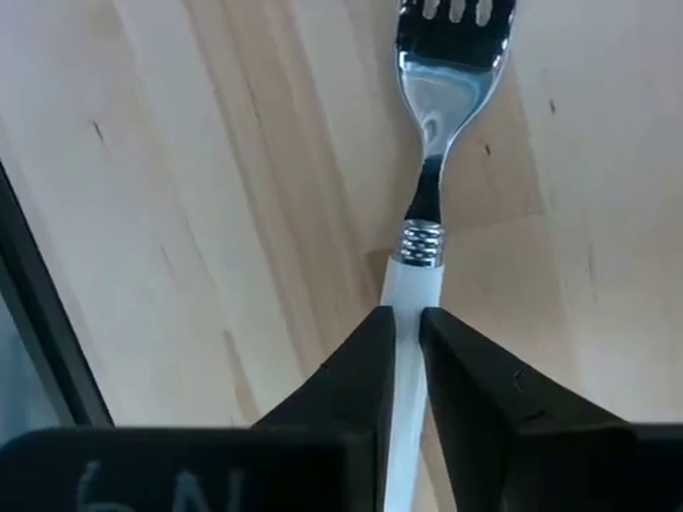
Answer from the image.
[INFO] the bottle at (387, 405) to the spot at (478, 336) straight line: not in frame
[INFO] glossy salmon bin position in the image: not found
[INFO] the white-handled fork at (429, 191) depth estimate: 10cm
